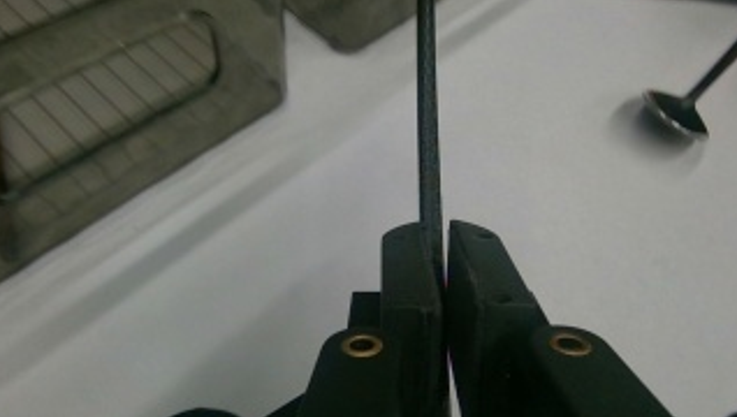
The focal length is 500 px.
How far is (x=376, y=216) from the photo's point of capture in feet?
0.66

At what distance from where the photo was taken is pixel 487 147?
0.22 meters

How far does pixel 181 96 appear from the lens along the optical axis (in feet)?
0.58

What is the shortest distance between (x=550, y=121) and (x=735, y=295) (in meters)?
0.11

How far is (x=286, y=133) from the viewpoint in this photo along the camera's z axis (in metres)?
0.22

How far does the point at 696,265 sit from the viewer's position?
20.2cm

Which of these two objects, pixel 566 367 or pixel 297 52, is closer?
pixel 566 367

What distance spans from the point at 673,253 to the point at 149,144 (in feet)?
0.69

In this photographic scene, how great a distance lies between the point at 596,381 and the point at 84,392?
15.4 centimetres

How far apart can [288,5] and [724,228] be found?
226 mm

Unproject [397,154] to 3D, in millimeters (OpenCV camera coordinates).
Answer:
(13, -23, 217)

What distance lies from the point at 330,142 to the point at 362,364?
15.9 centimetres

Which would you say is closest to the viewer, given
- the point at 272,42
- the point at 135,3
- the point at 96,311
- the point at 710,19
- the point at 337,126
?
the point at 135,3

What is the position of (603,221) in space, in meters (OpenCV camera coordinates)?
(0.100, 0.005, 0.209)

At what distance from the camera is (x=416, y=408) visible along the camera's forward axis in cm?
7.7

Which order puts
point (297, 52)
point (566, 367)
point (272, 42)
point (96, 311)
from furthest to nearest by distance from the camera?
point (297, 52)
point (272, 42)
point (96, 311)
point (566, 367)

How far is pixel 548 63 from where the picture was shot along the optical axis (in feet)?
0.85

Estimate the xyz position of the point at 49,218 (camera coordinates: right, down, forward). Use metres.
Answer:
(-0.104, 0.004, 0.168)

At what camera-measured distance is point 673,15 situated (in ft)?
0.96

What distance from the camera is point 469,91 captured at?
0.24 meters

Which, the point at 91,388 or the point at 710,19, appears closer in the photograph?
the point at 91,388

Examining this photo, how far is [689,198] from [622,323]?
0.255ft

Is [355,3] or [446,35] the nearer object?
[355,3]
